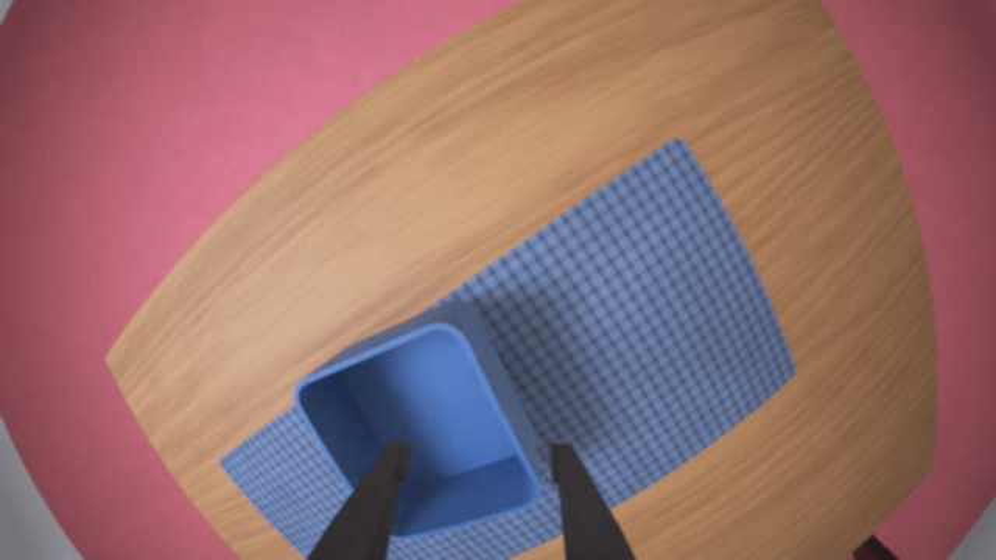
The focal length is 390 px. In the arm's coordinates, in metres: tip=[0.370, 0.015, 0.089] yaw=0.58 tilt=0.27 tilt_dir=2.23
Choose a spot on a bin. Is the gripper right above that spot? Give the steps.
Bin: at (430, 416)
Spot straight below the gripper: (494, 346)
Offset right in the image ≈ -0.054 m
Offset up in the image ≈ -0.060 m
Image right, in the arm's axes = (cos(yaw), sin(yaw)) = (cos(0.58), sin(0.58)) = (0.836, 0.548)
Image up, in the arm's axes = (-sin(yaw), cos(yaw)) = (-0.548, 0.836)
Move = offset right × image right + offset up × image up = -0.054 × (0.836, 0.548) + (-0.060) × (-0.548, 0.836) = (-0.012, -0.080) m
New position = tip + move = (0.370, 0.015) + (-0.012, -0.080) = (0.358, -0.065) m
Distance to move = √((-0.012)² + (-0.080)²) = 0.081 m
Lined up (within 0.02 m)? 0.081 ≥ 0.02, so no
